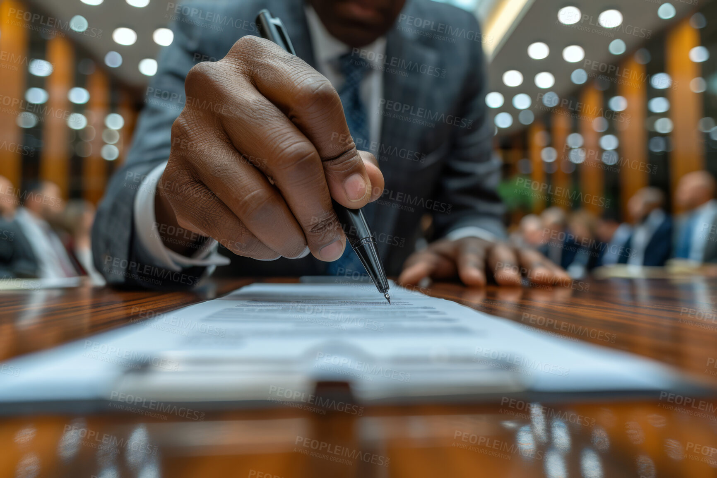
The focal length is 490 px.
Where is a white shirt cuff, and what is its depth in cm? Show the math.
Position in the image: (155, 237)
Opposite edges: (137, 190), (211, 267)
Span in pixels = √((211 − 137)² + (267 − 190)²) = 107 px
Real span ≈ 5.7 cm
Distance = focal length × real span / span in pixels = 490 × 5.7 / 107 = 26.1 cm
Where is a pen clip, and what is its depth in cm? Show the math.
Position in the image: (274, 31)
Opposite edges: (259, 12), (295, 54)
Span in pixels = √((295 − 259)² + (54 − 12)²) = 55 px
Real span ≈ 2.5 cm
Distance = focal length × real span / span in pixels = 490 × 2.5 / 55 = 22.3 cm
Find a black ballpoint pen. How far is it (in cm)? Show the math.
Position in the image: (344, 215)
Opposite edges: (264, 8), (389, 303)
Span in pixels = √((389 − 264)² + (303 − 8)²) = 320 px
Real span ≈ 12.3 cm
Distance = focal length × real span / span in pixels = 490 × 12.3 / 320 = 18.8 cm
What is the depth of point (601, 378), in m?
0.099
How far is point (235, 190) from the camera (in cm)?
17.5
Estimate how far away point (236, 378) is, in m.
0.098
